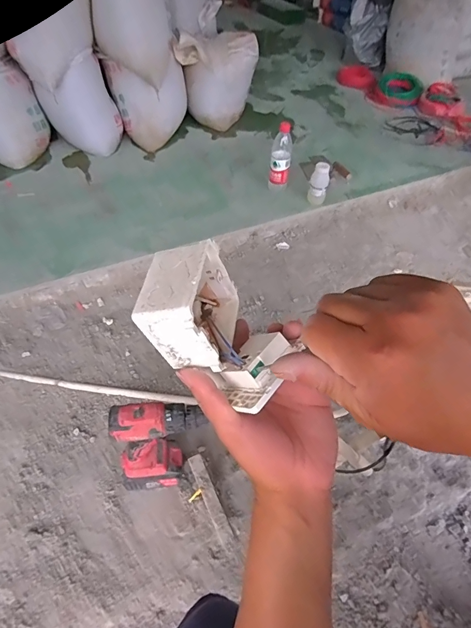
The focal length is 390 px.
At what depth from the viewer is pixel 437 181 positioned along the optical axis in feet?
4.809

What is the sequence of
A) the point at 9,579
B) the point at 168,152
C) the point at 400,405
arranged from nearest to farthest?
the point at 400,405 → the point at 9,579 → the point at 168,152

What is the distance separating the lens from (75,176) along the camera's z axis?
1347 mm

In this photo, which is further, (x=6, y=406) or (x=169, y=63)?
(x=169, y=63)

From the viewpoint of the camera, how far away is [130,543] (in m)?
0.703

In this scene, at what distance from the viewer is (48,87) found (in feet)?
4.044

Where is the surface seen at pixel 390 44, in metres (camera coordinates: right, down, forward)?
(0.810, -1.410, 2.014)

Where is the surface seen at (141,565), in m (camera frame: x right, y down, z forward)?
(-0.166, 0.445, 0.682)

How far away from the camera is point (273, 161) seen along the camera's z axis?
1301 millimetres

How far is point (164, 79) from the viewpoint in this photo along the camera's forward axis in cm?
136.1

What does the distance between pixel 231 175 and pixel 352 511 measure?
3.593ft

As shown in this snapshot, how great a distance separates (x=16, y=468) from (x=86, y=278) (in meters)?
0.503

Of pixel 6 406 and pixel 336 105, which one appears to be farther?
pixel 336 105

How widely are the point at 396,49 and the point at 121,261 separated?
1923 millimetres

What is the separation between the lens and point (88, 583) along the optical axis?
25.95 inches

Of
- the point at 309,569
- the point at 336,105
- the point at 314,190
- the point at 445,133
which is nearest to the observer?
the point at 309,569

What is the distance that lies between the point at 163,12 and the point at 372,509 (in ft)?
4.997

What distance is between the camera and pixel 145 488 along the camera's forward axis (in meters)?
0.758

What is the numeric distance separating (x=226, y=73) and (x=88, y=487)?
1485 mm

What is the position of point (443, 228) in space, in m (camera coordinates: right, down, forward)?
(0.733, -0.302, 1.357)

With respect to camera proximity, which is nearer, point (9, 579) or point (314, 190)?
point (9, 579)

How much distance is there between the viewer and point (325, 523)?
0.965ft

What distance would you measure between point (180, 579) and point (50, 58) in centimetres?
144.1
